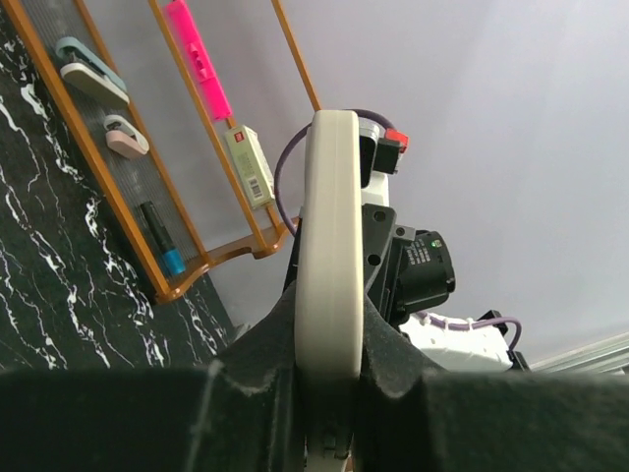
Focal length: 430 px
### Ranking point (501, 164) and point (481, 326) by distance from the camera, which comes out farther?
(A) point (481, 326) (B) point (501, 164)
B

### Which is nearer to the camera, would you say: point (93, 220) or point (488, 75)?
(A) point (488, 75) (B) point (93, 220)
B

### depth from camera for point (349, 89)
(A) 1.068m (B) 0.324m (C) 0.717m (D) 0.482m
C

